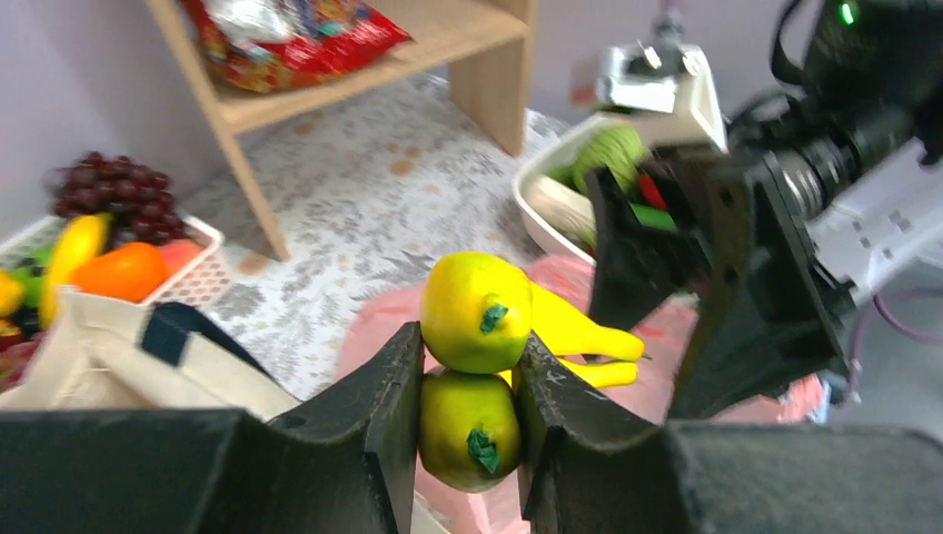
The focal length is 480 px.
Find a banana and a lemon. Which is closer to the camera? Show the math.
Banana: pixel (83, 239), depth ~ 51.4 cm
Lemon: pixel (469, 428), depth ~ 10.5 cm
Comparison: 10.5 < 51.4
Closer: lemon
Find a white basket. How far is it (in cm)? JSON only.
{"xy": [198, 284], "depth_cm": 55.4}
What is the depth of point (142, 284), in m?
0.496
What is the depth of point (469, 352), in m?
0.110
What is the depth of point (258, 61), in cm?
46.0
